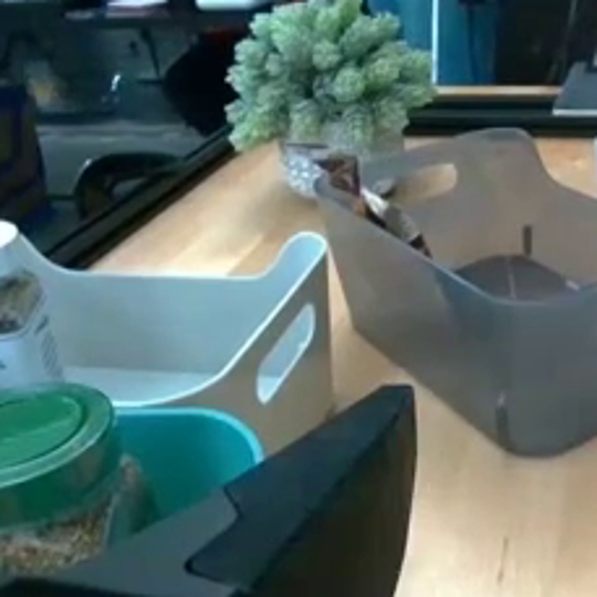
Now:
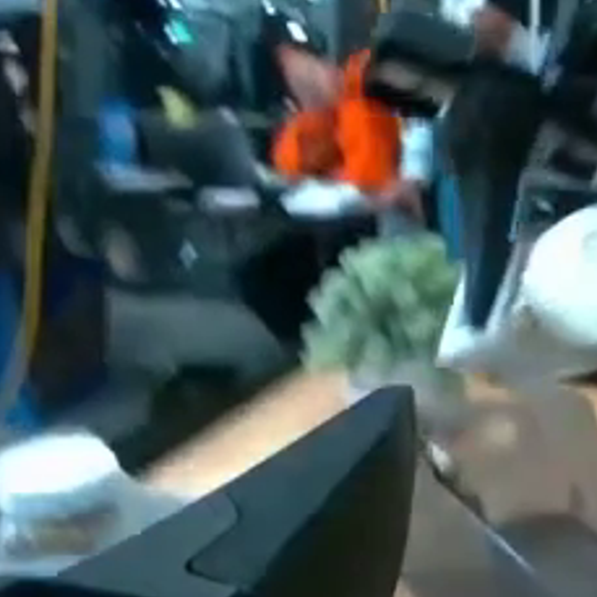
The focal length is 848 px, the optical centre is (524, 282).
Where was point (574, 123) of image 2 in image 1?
moved
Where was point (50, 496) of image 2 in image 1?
out of view
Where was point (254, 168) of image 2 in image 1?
out of view
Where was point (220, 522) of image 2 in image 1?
on the gripper
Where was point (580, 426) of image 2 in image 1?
[522, 163]
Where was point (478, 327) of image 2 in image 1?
moved
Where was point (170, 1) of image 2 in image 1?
out of view
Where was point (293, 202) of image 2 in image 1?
out of view
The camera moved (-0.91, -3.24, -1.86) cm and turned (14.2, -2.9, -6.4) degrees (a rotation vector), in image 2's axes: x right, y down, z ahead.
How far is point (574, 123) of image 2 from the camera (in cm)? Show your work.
Same point in image 1: it moved, so can't triangulate
Depth by eye ~ 31.5 cm
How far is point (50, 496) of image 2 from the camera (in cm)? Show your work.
Same point in image 1: out of view, so can't triangulate
Depth by eye ~ 33.2 cm
